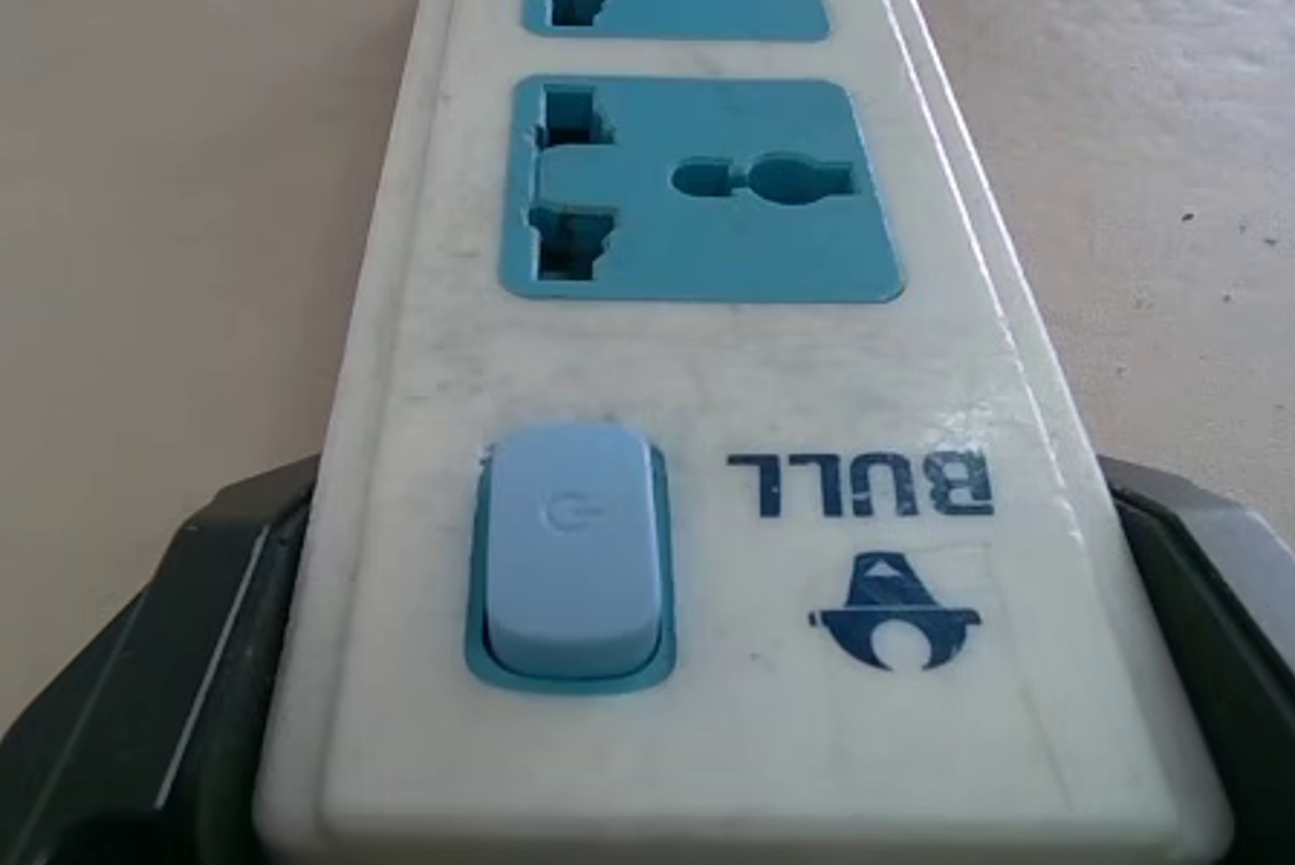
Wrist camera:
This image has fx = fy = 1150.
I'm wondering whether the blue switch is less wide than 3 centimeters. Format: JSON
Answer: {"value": true}
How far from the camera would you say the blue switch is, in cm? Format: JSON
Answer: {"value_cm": 7}
